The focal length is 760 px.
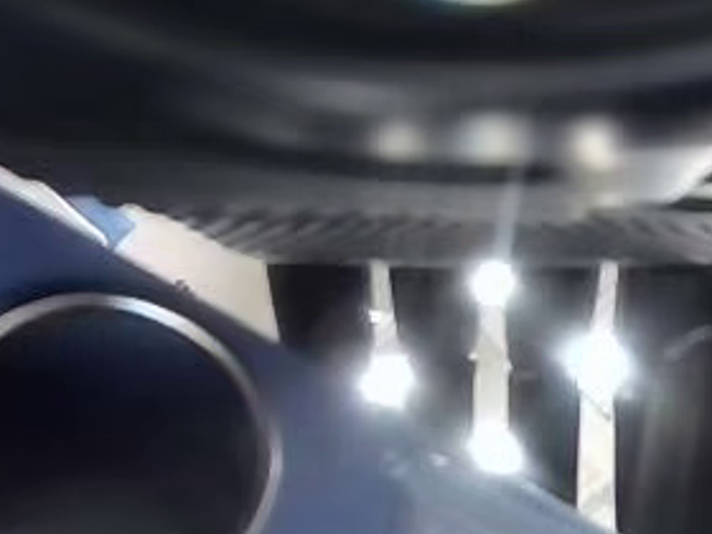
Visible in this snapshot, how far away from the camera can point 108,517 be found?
6.7 cm

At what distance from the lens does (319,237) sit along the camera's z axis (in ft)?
0.22

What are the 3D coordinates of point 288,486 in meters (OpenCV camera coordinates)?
(-0.007, 0.023, 0.078)

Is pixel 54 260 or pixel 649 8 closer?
pixel 649 8

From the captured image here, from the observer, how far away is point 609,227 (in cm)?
6.2

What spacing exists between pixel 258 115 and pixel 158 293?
2.6cm

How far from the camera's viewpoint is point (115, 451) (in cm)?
7.0

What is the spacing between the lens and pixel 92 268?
7.3 cm

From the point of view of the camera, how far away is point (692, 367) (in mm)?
57

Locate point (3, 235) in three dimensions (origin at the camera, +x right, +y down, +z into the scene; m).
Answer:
(-0.028, -0.002, 0.070)

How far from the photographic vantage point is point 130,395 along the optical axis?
0.237ft

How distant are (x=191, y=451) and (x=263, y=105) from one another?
0.04 m

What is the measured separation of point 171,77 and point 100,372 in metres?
0.03

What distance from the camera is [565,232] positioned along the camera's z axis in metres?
0.06

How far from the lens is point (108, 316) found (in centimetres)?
7.0

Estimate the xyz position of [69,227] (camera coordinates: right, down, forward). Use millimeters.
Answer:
(-24, -3, 72)

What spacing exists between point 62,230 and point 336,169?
1.08 inches

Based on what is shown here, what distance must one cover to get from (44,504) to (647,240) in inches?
2.16
